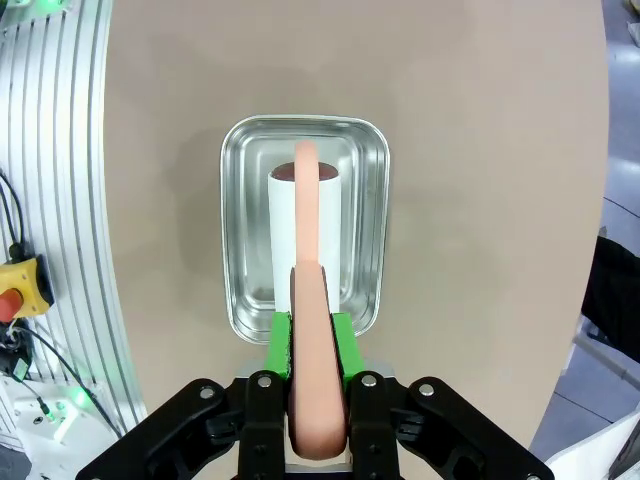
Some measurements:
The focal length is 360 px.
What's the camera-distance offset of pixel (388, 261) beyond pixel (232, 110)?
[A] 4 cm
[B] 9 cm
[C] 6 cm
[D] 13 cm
[C]
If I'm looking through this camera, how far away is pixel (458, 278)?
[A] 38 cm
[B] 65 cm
[A]
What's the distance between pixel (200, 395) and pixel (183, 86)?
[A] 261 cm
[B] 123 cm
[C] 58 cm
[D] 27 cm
[D]
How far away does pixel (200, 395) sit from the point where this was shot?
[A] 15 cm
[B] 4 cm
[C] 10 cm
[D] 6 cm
[C]
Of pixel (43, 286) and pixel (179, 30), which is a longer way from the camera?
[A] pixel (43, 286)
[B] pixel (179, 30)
[A]
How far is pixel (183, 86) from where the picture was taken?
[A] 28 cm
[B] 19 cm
[A]
